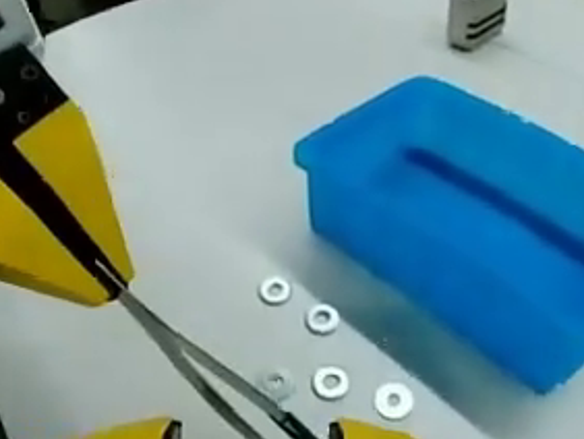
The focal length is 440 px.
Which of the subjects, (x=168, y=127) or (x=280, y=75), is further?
(x=280, y=75)

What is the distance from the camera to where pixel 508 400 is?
16.5 centimetres

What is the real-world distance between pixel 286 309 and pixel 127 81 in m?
0.311

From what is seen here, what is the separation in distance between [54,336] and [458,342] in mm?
197

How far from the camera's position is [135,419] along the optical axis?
165 mm

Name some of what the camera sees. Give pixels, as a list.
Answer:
- tweezers (241, 386)

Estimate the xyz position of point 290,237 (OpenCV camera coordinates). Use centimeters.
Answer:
(-0.1, 1.0, 24.1)

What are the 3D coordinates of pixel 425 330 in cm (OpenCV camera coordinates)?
(6.3, 5.2, 19.4)

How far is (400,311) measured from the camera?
20.3cm

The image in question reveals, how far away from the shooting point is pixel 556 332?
13.9 centimetres

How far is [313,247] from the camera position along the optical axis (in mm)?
235

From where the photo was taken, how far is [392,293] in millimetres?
211

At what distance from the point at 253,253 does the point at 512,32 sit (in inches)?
18.59

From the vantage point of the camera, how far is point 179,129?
1.080 feet

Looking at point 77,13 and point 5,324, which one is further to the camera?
point 77,13

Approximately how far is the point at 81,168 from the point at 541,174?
0.235 metres

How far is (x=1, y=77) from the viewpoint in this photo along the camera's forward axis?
3.41 inches

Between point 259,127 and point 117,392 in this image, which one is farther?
point 259,127
